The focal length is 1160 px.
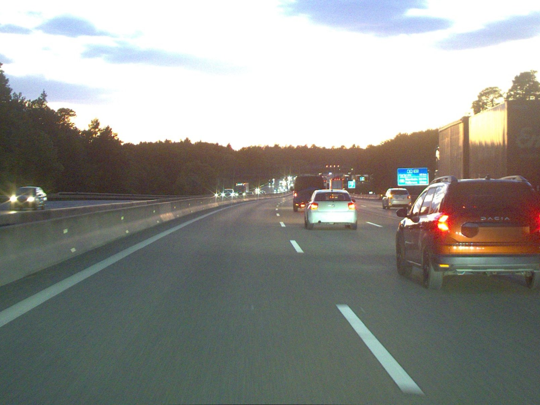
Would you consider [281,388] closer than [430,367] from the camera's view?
Yes

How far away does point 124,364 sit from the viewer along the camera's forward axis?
9.87m

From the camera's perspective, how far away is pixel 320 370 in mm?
9652

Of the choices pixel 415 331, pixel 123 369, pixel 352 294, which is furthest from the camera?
pixel 352 294

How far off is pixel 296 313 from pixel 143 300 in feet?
7.89

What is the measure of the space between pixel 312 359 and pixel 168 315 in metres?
3.75

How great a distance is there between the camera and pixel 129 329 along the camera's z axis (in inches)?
488

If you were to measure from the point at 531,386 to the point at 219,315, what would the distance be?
17.9 ft

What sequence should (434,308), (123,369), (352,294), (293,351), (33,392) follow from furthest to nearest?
(352,294) → (434,308) → (293,351) → (123,369) → (33,392)

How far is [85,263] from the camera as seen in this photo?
74.2 ft

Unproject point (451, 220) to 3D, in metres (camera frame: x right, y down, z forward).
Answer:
(2.52, 0.25, 16.17)

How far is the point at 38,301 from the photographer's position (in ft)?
49.6

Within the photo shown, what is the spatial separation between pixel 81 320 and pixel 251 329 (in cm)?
201

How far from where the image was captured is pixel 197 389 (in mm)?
8694

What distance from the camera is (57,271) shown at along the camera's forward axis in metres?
20.4

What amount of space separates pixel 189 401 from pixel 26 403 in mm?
1140

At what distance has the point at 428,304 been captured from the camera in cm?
1515

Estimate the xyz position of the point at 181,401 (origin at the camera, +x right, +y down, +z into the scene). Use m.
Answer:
(-0.64, 1.42, 8.29)

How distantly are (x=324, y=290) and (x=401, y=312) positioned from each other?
2938 mm

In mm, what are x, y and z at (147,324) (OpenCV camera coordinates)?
(-1335, 1325, 12614)

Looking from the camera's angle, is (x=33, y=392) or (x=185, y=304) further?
(x=185, y=304)

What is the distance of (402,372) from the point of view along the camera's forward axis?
9634 millimetres
